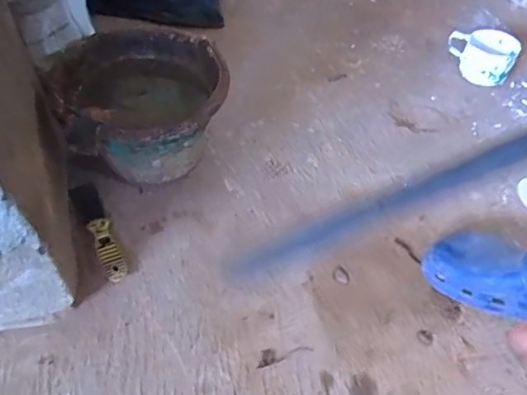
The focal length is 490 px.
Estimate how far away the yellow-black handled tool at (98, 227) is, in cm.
72.6
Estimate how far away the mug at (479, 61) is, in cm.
101.0
